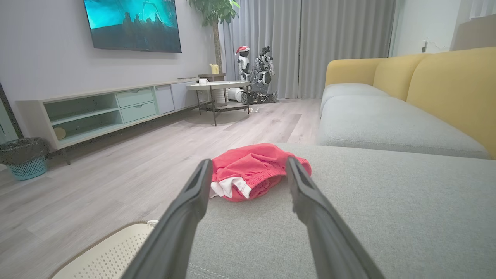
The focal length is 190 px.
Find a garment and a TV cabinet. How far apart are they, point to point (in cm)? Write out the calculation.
Garment: at (252, 170), depth: about 36.2 cm
TV cabinet: at (104, 108), depth: about 170.1 cm
Gap across the image: about 138.1 cm
Depth gap = 170.1 - 36.2 = 133.9 cm
Total distance = sqrt(gap across the image^2 + depth gap^2) = sqrt(138.1^2 + 133.9^2) = 192.4 cm
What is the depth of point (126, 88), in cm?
173.0
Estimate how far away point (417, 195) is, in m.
0.33
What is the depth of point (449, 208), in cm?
29.3
